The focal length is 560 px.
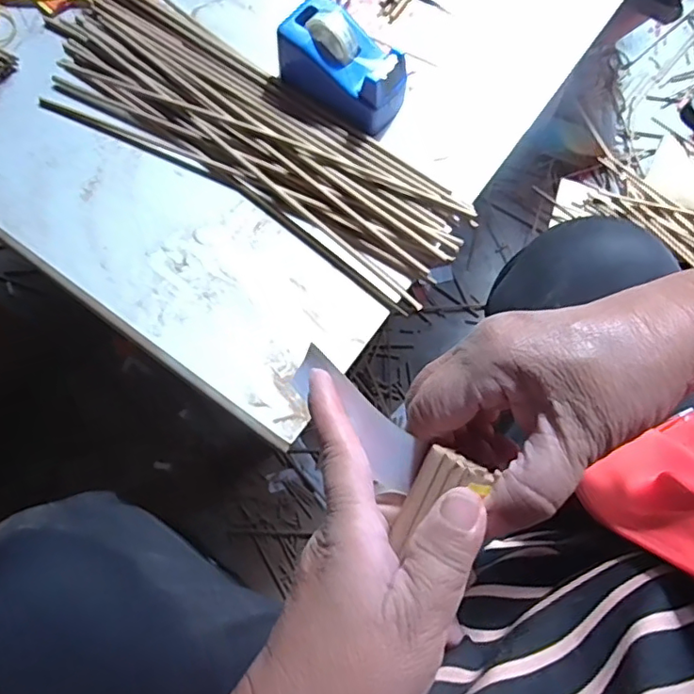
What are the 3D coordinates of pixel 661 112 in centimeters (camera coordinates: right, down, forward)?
(54.4, -40.7, 97.3)

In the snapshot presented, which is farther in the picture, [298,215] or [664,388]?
[298,215]

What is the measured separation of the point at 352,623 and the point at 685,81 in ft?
3.798

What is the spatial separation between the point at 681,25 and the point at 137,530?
4.026 ft

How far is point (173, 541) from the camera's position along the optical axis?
42.3 cm

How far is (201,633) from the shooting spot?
0.375 m

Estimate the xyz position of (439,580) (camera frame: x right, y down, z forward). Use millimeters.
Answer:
(31, 79, 191)

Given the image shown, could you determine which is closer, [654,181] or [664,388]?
[664,388]

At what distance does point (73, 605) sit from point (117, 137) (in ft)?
1.130

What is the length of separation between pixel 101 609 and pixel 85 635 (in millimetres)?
16

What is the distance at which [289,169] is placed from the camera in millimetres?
419

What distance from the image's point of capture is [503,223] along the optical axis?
91.6 centimetres

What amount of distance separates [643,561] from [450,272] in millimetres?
690

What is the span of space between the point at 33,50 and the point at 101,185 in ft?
0.482

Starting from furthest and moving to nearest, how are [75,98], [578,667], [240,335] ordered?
1. [75,98]
2. [240,335]
3. [578,667]

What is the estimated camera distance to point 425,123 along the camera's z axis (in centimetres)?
45.4

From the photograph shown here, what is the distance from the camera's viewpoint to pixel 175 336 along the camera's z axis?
395 millimetres

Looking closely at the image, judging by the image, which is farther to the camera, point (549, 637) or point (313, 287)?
point (313, 287)

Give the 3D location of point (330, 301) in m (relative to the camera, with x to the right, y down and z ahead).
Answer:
(-0.012, -0.033, 0.406)

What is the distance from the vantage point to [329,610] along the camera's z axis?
0.617 ft

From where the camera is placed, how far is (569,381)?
199mm

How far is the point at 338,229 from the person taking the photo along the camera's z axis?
1.359ft

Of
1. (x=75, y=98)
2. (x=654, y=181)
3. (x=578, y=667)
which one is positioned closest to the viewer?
(x=578, y=667)
